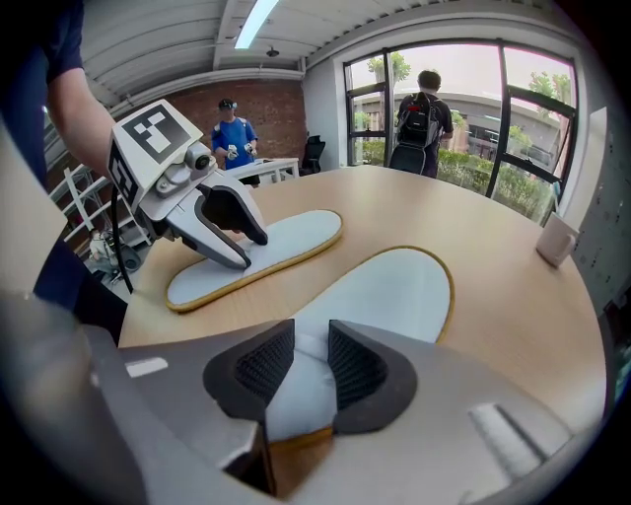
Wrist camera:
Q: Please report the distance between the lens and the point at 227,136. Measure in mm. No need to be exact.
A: Close to 1303 millimetres.
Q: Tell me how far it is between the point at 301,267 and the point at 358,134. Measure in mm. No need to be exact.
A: Best guess: 3246 millimetres.
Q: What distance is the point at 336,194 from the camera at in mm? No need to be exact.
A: Somewhere near 366 millimetres.
